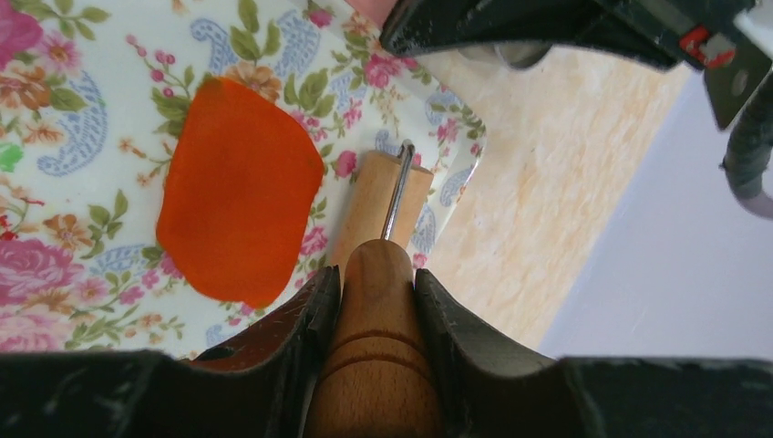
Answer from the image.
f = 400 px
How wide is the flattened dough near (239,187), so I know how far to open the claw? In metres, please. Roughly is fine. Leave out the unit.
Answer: 0.07
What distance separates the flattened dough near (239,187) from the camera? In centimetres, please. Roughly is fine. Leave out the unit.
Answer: 18
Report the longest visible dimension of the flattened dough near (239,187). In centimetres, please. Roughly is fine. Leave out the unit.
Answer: 10
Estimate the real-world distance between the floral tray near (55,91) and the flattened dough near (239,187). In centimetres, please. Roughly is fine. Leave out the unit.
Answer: 7
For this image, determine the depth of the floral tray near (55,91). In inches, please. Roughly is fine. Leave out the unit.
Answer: 5
